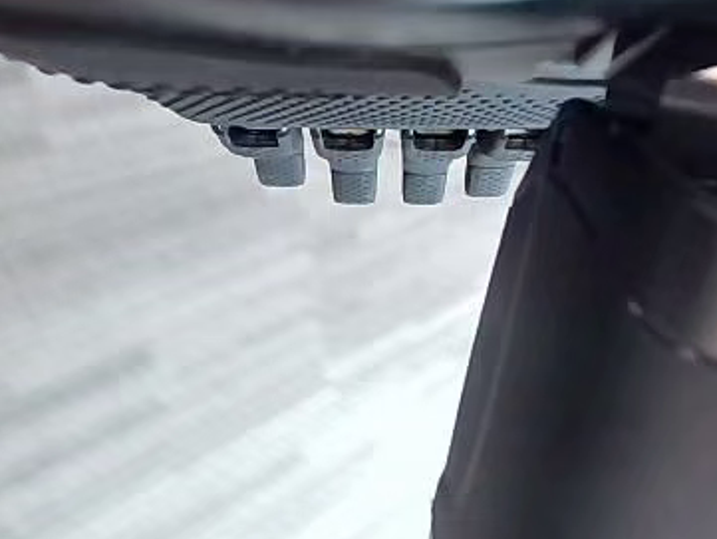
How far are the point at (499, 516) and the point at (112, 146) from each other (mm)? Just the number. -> 701
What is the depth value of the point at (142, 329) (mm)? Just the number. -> 779
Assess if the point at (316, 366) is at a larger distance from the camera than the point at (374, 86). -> yes
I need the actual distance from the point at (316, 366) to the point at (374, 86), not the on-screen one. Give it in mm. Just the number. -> 938
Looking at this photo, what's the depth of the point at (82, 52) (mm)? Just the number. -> 60
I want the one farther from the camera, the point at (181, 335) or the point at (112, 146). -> point at (181, 335)
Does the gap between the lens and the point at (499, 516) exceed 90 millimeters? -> no
